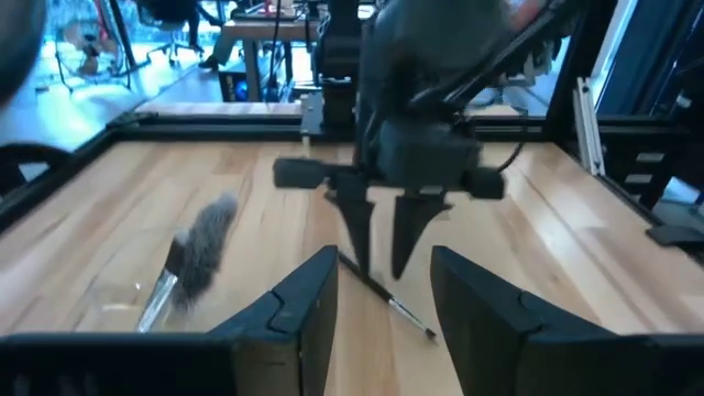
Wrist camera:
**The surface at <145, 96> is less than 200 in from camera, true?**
Yes.

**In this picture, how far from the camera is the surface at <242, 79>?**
Roughly 230.9 cm.

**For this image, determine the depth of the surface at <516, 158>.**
Approximately 53.4 cm.

